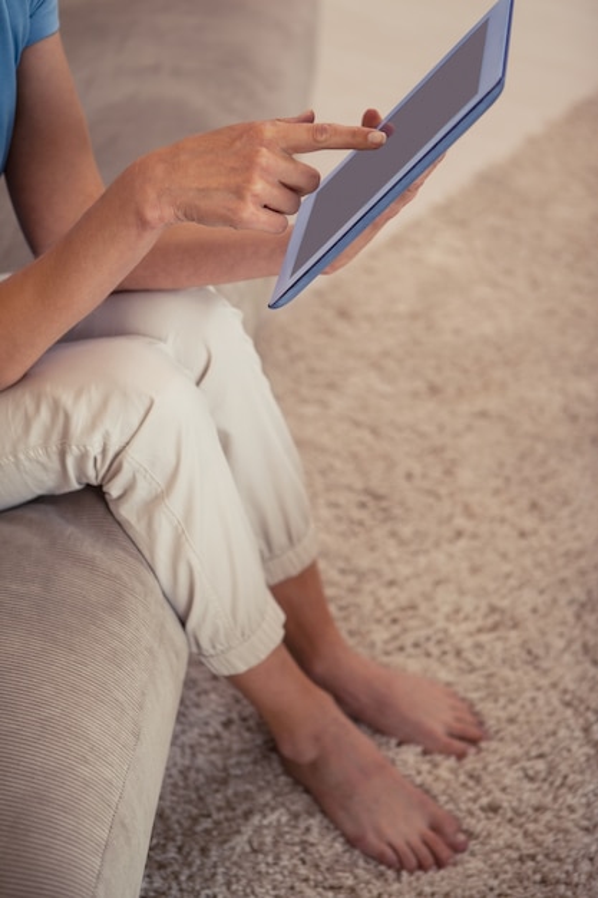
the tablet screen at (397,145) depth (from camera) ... 1.07 meters
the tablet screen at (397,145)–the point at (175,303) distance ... 0.26 meters
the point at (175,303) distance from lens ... 1.26 meters
